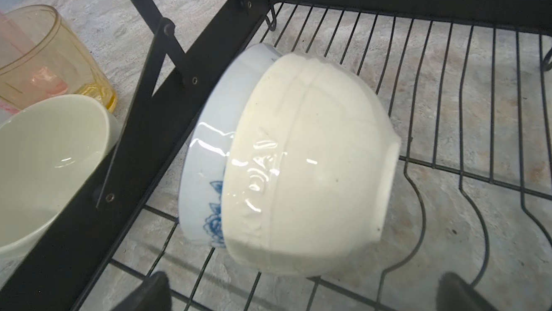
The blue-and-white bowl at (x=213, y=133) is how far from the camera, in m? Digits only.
0.118
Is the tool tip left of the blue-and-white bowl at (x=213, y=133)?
no
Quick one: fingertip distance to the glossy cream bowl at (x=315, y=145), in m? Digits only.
0.046
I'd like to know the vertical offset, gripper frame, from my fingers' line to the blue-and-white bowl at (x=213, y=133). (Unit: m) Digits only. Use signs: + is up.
+0.032
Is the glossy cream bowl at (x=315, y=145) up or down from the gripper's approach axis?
up
